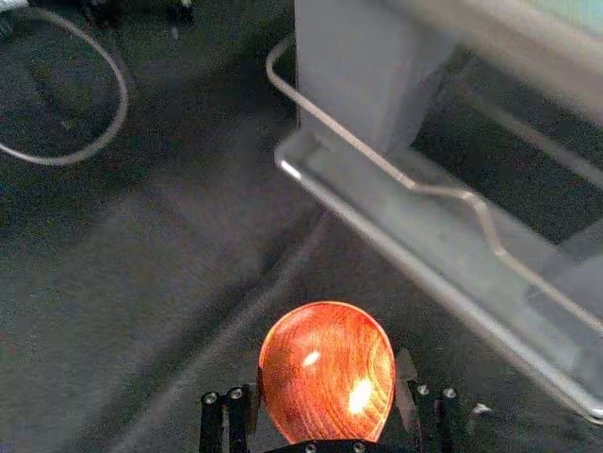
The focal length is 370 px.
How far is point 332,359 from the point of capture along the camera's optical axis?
0.565ft

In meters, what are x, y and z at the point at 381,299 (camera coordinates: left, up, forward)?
(-0.049, -0.044, 0.228)

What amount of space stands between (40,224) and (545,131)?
0.37m

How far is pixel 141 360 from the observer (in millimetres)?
216

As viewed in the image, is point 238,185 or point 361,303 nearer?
point 361,303

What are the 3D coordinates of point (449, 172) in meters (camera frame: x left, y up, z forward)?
(-0.108, 0.040, 0.268)

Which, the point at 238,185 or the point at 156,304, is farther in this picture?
the point at 238,185

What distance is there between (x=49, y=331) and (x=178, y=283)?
81mm

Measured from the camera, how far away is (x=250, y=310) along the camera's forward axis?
0.23m

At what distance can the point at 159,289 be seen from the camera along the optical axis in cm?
23.3

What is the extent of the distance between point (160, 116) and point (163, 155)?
0.04 meters

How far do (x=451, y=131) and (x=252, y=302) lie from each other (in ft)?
0.64

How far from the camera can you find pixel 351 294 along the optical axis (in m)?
0.23

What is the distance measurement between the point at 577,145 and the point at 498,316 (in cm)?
15.8

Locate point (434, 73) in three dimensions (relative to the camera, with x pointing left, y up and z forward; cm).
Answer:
(-5.8, 6.6, 15.9)

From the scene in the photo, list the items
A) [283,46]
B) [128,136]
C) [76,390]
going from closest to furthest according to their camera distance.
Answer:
[76,390] → [128,136] → [283,46]

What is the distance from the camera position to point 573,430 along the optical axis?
197mm

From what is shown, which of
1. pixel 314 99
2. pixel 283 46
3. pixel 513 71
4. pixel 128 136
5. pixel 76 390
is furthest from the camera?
pixel 283 46

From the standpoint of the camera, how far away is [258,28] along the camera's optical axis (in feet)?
1.10

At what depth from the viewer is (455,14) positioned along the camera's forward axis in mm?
98

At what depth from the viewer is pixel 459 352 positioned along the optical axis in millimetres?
214

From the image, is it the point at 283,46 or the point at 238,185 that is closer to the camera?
the point at 238,185
